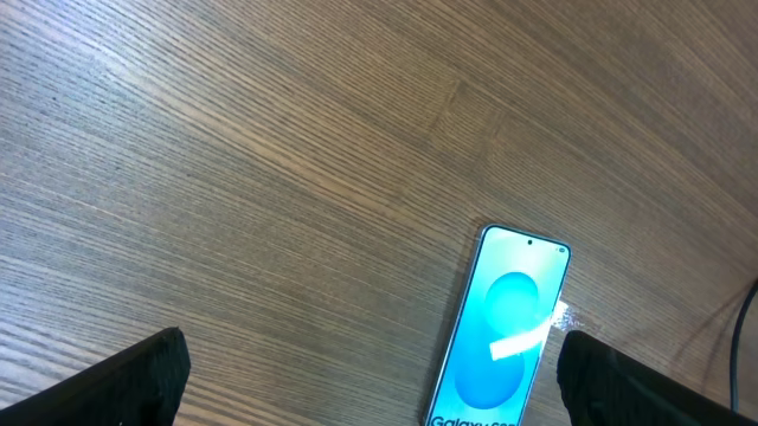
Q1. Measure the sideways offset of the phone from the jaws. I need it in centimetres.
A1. right: 8.0 cm

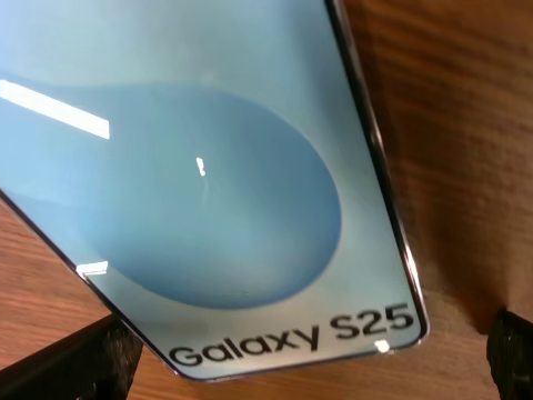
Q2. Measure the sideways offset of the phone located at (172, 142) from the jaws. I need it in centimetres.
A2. left: 2.5 cm

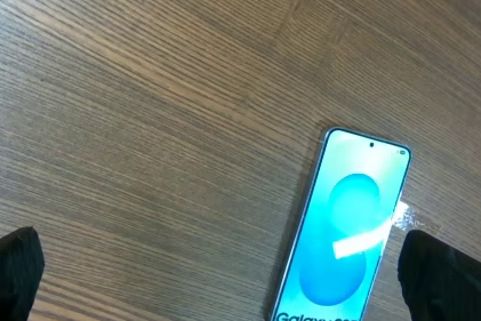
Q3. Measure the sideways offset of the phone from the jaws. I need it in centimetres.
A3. right: 8.0 cm

